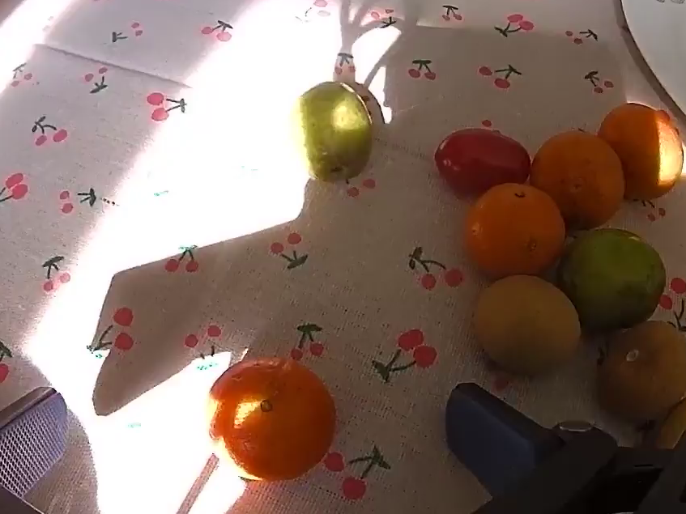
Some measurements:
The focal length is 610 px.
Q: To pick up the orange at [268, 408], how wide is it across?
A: 31 millimeters
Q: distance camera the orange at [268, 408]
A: 142 millimeters
